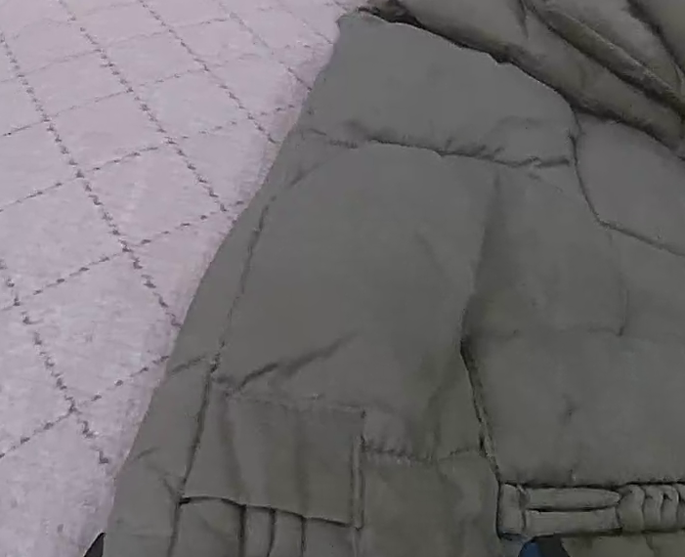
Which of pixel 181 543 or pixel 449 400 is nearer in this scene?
pixel 181 543

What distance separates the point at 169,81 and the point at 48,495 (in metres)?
0.159

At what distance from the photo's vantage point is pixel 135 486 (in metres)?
0.097

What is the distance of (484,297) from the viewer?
157 millimetres

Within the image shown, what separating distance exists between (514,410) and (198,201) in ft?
0.351

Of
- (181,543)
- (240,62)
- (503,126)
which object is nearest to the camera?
(181,543)

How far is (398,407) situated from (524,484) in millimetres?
34

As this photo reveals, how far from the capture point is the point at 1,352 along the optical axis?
0.126 metres

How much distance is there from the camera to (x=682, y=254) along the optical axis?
19.5cm

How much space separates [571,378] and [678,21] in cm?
19.5

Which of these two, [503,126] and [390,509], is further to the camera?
[503,126]

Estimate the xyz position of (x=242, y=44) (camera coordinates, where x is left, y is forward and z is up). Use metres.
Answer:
(0.042, 0.245, 0.103)

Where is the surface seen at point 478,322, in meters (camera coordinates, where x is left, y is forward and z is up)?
(-0.035, 0.152, -0.011)

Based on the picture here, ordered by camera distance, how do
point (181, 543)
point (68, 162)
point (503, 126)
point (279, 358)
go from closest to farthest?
1. point (181, 543)
2. point (279, 358)
3. point (68, 162)
4. point (503, 126)

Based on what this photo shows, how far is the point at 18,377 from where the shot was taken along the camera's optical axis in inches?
4.87

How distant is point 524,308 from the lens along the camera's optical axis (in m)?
0.159

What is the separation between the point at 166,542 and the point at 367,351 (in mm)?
60

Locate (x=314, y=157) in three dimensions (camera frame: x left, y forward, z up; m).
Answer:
(0.008, 0.172, 0.035)

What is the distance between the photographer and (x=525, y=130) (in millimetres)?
205

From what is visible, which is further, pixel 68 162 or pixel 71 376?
pixel 68 162

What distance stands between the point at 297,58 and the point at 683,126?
187 millimetres

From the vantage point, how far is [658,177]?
22.3 centimetres

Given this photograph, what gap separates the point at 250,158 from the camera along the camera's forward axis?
0.640 feet
